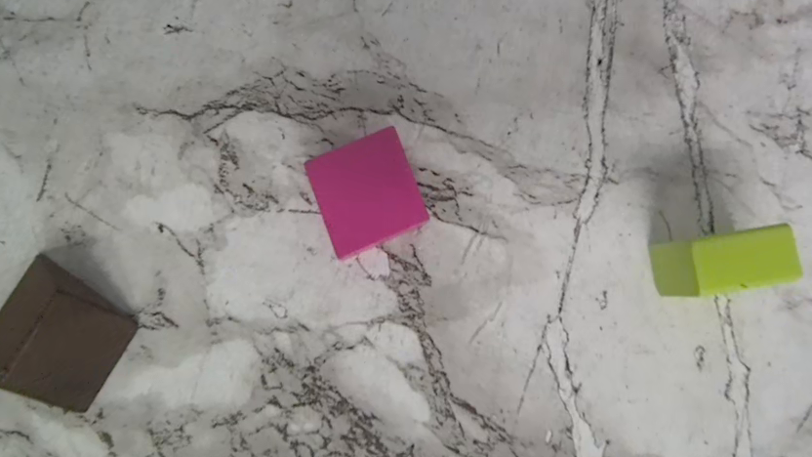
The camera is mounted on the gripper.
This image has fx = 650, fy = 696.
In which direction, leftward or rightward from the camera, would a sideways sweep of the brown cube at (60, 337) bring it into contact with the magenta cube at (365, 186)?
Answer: Rightward
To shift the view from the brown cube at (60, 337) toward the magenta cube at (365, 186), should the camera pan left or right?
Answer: Right
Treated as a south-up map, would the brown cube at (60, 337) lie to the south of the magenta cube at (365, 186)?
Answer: No
